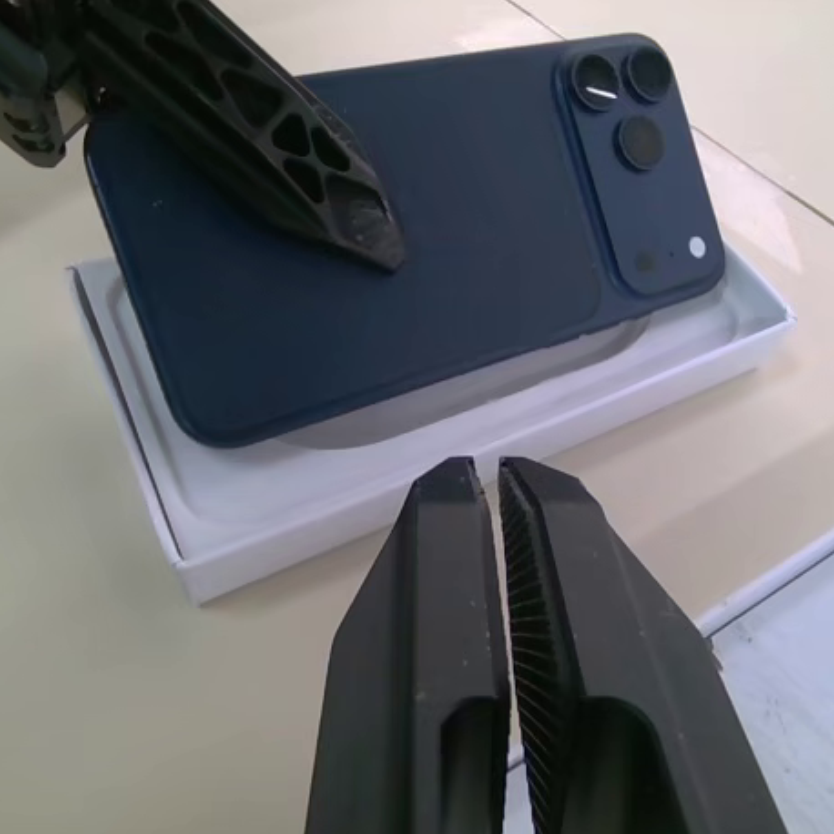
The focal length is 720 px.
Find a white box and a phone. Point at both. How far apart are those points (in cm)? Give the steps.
White box: at (241, 514), depth ≈ 15.6 cm
Phone: at (539, 173), depth ≈ 17.6 cm
Gap in the image plane ≈ 10.6 cm
Depth gap = 17.6 - 15.6 = 2.0 cm
Straight-line distance = sqrt(gap in the image plane^2 + depth gap^2) = sqrt(10.6^2 + 2.0^2) = 10.8 cm
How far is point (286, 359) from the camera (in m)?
0.151
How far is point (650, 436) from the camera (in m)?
0.209
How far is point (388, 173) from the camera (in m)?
0.160
